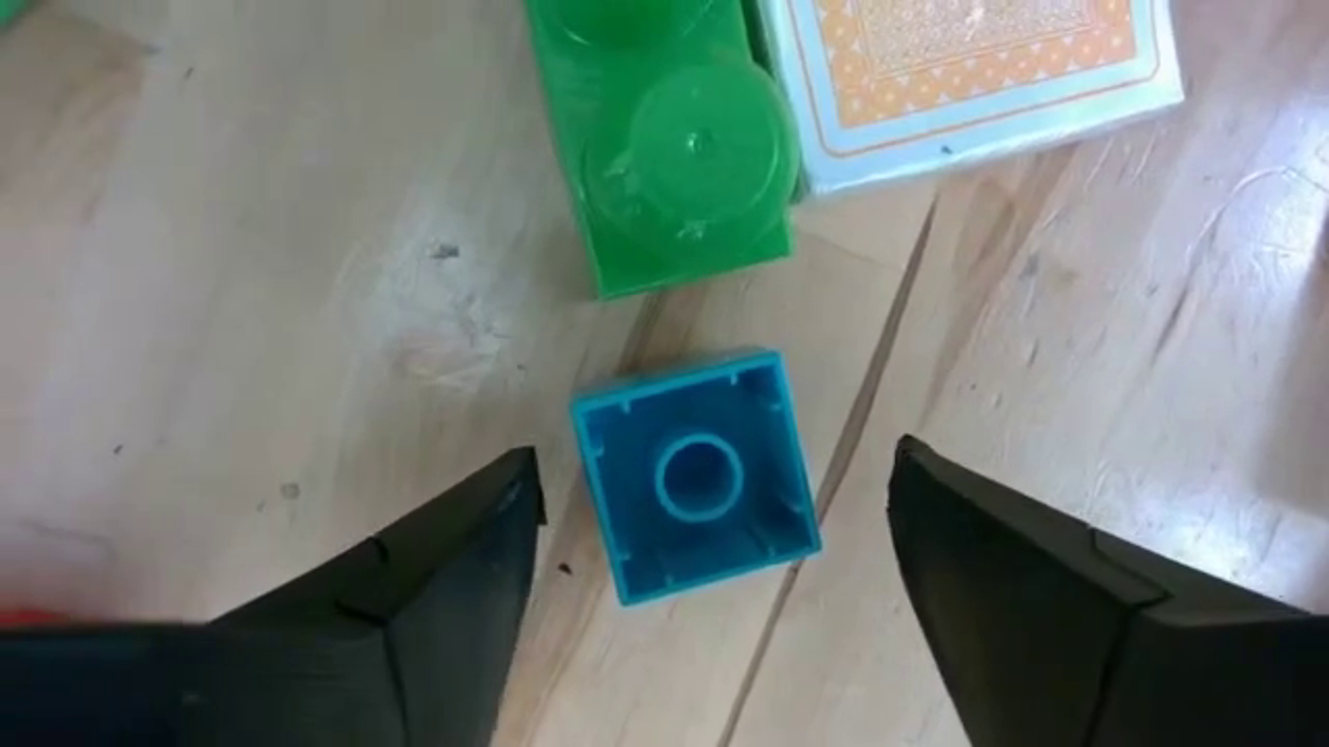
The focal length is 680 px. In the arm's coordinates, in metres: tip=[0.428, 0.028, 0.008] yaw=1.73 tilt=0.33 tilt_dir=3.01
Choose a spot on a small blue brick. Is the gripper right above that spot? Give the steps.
Small blue brick: pixel (686, 432)
Spot straight below the gripper: (726, 480)
Error right in the picture ≈ -0.006 m
Error up in the picture ≈ 0.008 m
Picture right, in the arm's axes = (cos(yaw), sin(yaw)) = (cos(1.73), sin(1.73)) = (-0.159, 0.987)
Picture up, in the arm's axes = (-sin(yaw), cos(yaw)) = (-0.987, -0.159)
Move = error right · picture right + error up · picture up = -0.006 · (-0.159, 0.987) + 0.008 · (-0.987, -0.159) = (-0.007, -0.007) m
New position = tip + move = (0.428, 0.028) + (-0.007, -0.007) = (0.421, 0.021) m
Distance to move = √((-0.007)² + (-0.007)²) = 0.010 m
Lined up (within 0.02 m)? 0.010 < 0.02, so yes
